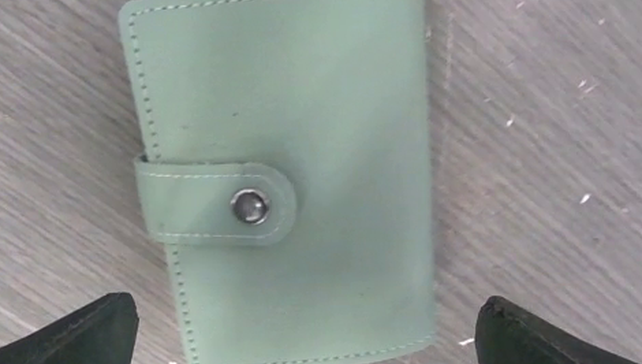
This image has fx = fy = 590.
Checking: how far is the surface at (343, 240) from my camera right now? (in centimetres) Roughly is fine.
It's 16 cm away.
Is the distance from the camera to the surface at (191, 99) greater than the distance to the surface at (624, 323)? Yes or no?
No
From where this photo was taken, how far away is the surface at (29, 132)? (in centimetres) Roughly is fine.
The depth is 17 cm.
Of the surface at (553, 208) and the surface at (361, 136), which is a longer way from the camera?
Farther: the surface at (553, 208)
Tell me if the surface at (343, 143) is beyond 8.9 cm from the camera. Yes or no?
Yes
